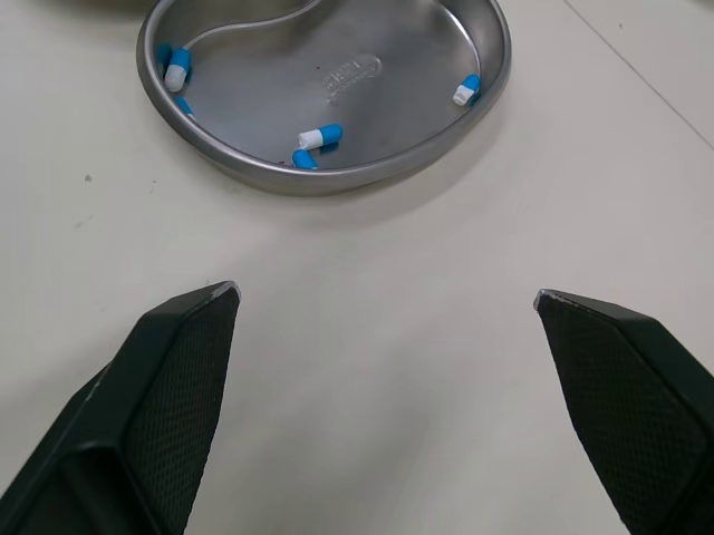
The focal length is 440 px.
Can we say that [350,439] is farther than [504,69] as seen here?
No

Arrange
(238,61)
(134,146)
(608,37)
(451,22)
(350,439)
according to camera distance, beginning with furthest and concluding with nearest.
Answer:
(608,37)
(451,22)
(238,61)
(134,146)
(350,439)

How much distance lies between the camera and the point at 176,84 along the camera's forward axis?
0.178m

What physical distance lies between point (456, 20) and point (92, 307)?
22.6 cm

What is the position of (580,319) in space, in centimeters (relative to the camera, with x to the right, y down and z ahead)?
(4.3, 1.0, 8.4)

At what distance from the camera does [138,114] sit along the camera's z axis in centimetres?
17.5

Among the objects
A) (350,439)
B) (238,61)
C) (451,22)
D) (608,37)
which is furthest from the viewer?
(608,37)

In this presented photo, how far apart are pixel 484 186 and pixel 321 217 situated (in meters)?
0.082

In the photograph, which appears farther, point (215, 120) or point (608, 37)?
point (608, 37)

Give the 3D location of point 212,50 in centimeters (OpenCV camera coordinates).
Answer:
(-6.5, -9.8, 19.3)

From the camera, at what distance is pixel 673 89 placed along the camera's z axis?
275mm

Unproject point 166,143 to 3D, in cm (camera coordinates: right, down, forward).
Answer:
(-7.7, -5.1, 17.4)

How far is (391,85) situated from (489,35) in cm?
6.3

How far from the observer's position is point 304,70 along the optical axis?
0.205 m

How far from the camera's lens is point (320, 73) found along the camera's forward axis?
0.680 feet

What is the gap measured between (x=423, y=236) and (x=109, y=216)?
122mm

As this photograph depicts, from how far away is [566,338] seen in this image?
0.295 ft

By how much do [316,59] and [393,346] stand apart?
0.142m

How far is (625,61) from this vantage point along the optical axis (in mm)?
275

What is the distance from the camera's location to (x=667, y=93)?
0.272 meters

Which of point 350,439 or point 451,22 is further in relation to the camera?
point 451,22

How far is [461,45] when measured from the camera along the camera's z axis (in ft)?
0.769
